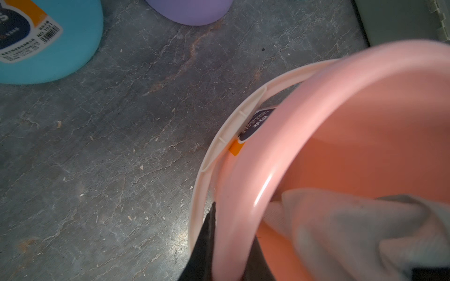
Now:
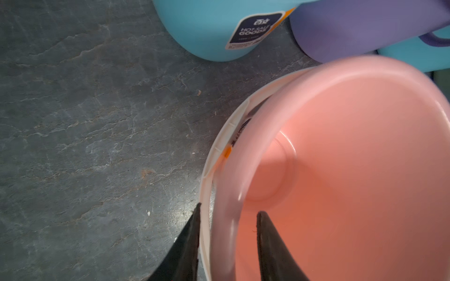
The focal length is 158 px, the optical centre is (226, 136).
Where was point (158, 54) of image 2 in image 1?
out of view
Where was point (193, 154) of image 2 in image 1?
[81, 196]
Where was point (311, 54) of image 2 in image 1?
[186, 21]
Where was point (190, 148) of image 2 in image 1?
[75, 191]
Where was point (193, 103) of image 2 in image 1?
[56, 139]
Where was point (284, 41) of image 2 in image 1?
[148, 19]
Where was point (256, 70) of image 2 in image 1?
[125, 67]
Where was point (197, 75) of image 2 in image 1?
[48, 105]
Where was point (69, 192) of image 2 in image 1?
out of view
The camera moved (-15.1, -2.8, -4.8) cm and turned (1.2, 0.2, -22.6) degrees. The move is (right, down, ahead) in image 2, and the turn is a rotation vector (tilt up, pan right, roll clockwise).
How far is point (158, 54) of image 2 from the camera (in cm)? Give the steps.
In image 1: out of view, so can't triangulate
Estimated depth ≈ 23.3 cm
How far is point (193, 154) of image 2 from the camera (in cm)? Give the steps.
In image 1: (81, 196)
Lens distortion: small
Corrected for the turn = (81, 196) rotated by (-1.2, -0.2, 22.6) degrees = (67, 139)
Disparity in x = 67 − 193 = -126 px
Pixels from centre = 67 − 226 = -159 px
Depth = (focal length × move right − pixels from centre × move ahead) / disparity = (158 × (-15.1) − (-159) × (-4.8)) / (-126) = (-2385.8 − 763.2) / (-126) = -3149 / (-126) = 25.0 cm
